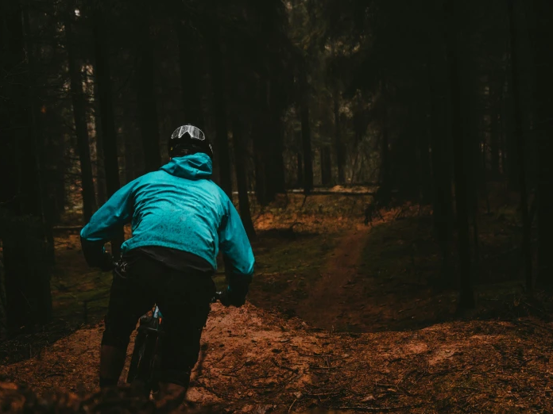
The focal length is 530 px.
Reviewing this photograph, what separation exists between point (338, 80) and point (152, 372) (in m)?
23.8

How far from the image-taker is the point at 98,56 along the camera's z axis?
11.0 meters

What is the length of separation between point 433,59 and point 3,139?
10116mm

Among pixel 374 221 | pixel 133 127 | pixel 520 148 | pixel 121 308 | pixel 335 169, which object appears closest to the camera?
pixel 121 308

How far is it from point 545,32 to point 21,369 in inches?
334

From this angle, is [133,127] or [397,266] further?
[133,127]

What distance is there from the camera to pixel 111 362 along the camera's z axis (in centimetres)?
354

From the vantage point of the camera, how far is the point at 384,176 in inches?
619

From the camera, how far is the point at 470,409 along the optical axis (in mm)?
4434

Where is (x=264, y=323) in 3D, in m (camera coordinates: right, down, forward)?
(-0.19, 1.80, 8.19)

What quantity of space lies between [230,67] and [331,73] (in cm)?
413

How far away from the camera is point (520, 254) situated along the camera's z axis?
1179 cm

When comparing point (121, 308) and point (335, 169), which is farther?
point (335, 169)

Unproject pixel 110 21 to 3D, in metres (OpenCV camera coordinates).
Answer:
(-3.83, -4.31, 12.41)

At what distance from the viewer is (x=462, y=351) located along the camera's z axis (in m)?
5.64

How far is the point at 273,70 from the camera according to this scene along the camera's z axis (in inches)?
770

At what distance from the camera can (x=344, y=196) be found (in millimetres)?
27649

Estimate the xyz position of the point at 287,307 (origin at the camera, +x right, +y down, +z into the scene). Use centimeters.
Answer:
(23, 214, 1137)

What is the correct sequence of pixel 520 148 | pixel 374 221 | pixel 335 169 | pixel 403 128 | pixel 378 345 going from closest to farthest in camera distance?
1. pixel 378 345
2. pixel 520 148
3. pixel 403 128
4. pixel 374 221
5. pixel 335 169

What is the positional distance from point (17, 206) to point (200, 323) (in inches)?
233

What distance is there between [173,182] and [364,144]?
3887cm

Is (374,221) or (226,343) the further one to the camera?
(374,221)

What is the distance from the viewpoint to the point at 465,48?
1382 cm
